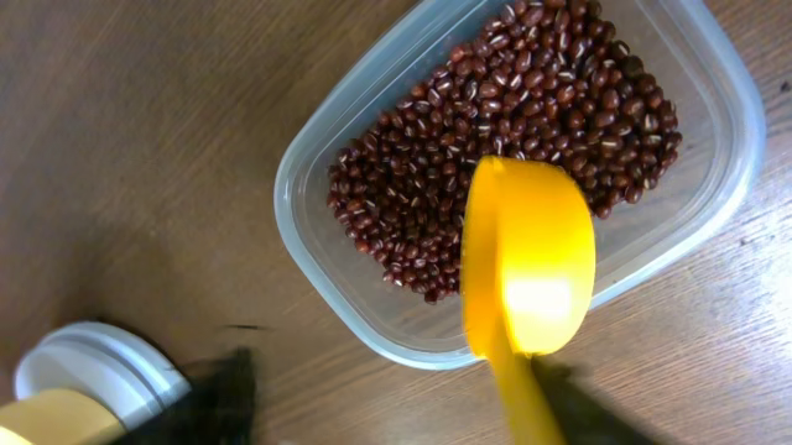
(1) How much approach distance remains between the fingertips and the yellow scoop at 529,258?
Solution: 0.2 inches
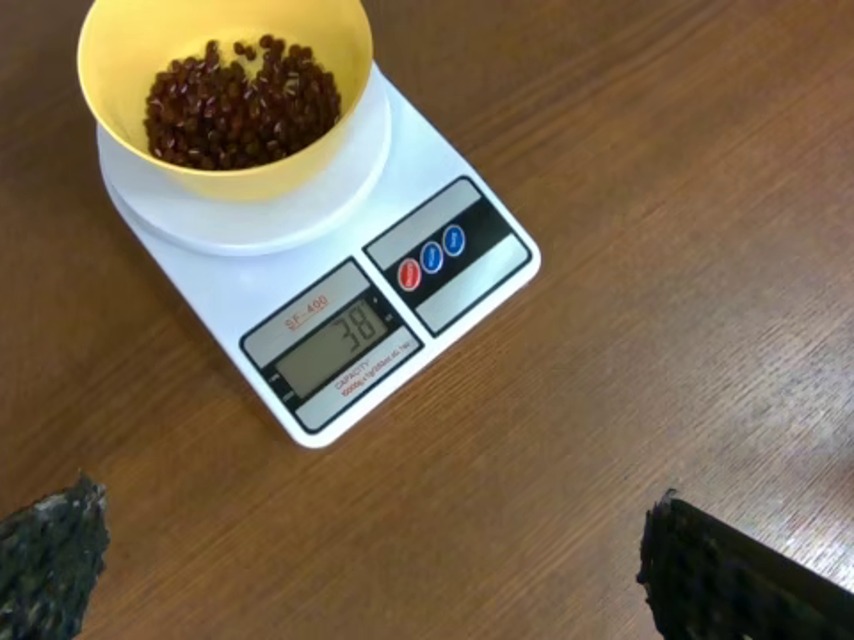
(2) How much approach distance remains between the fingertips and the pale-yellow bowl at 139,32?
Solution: 8.5 inches
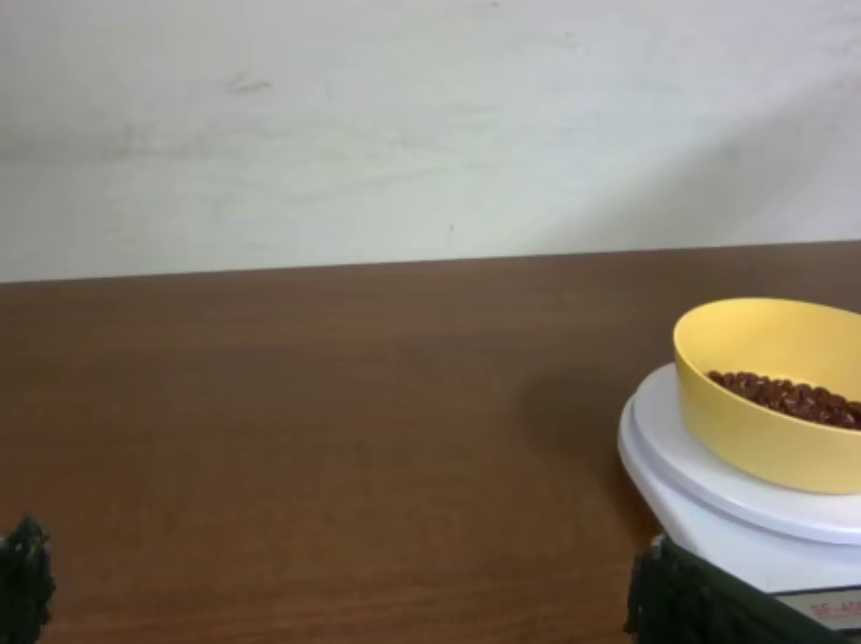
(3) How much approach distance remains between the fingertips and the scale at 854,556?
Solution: 5.3 inches
